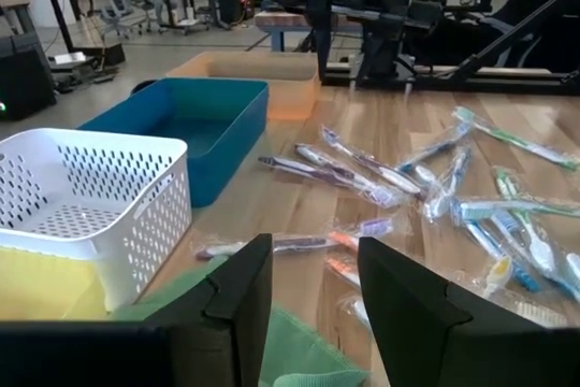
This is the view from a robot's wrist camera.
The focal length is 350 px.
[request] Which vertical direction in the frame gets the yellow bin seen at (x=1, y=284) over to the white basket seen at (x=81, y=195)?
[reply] Up
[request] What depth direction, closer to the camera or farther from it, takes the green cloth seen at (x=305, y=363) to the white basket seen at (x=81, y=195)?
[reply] Farther
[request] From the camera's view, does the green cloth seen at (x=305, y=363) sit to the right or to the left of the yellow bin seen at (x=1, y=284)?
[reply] Right
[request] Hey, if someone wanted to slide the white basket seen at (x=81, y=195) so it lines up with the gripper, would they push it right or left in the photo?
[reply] Right
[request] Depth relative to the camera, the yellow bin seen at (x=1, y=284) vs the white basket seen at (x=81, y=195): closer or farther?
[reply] Closer
